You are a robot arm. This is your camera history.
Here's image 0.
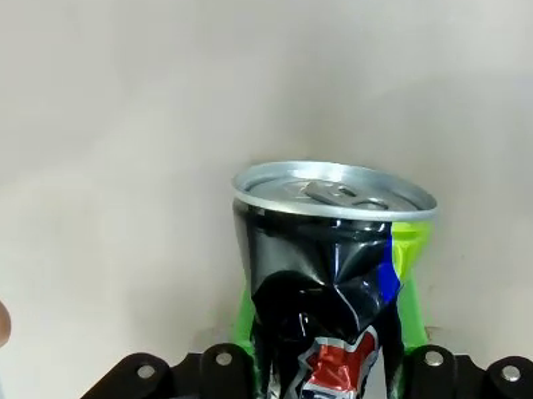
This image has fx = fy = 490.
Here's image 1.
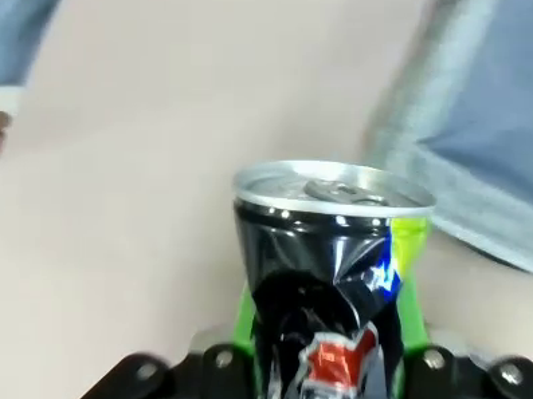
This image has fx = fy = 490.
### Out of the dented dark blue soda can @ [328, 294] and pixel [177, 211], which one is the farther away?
pixel [177, 211]

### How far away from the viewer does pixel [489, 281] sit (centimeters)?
35.0

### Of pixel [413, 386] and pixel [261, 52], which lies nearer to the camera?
pixel [413, 386]

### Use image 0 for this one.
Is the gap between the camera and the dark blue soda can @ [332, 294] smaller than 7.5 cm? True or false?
False

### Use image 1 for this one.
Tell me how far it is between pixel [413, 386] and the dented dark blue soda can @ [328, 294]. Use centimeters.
2.9

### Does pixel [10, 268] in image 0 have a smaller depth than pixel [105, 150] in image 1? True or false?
True

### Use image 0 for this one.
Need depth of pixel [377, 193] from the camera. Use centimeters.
12.7

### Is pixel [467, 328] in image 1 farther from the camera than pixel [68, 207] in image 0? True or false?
True

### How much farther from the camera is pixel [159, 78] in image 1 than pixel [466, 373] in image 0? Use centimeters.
24.2

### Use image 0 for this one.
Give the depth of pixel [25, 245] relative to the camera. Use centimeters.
17.2

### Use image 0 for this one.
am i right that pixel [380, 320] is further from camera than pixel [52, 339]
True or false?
False

